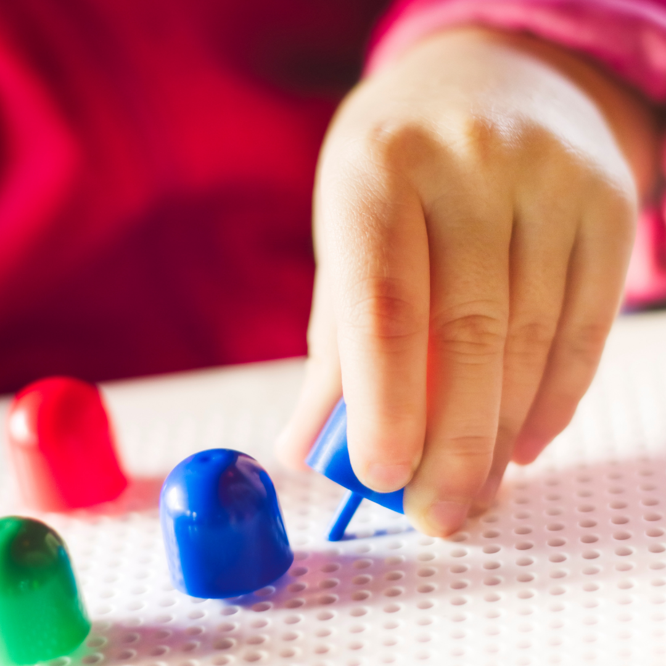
is the glossy plastic peg at (222,526) nearer to camera compared to the red peg at (63,446)
Return a boolean.
True

is point (629,449) nearer to camera compared to point (575,57)
Return a boolean.
True

is point (469,5) nearer to camera compared to the blue peg stem
Return a boolean.
False

How far apart are the blue peg stem at (343,515) and point (553,478) in real space, point to point? A rough figure will do.
0.04 meters.

